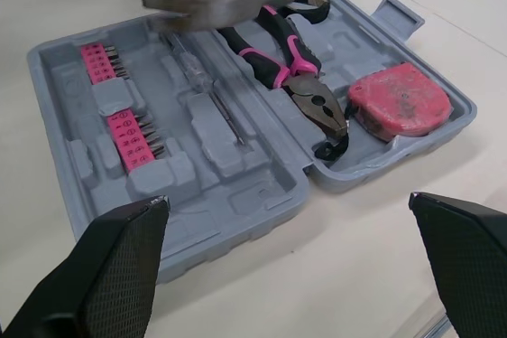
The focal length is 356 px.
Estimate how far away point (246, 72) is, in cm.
25.0
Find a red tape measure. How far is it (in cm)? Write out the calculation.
Location: (398, 105)
Endpoints: (356, 118), (442, 89)
Size in the image = √((442 - 356)² + (118 - 89)²) = 91 px
Real size ≈ 6.0 cm
Distance from the camera = focal length × real size / size in the image = 356 × 6.0 / 91 = 23.5 cm
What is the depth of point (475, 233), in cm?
7.2
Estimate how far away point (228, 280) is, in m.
0.176
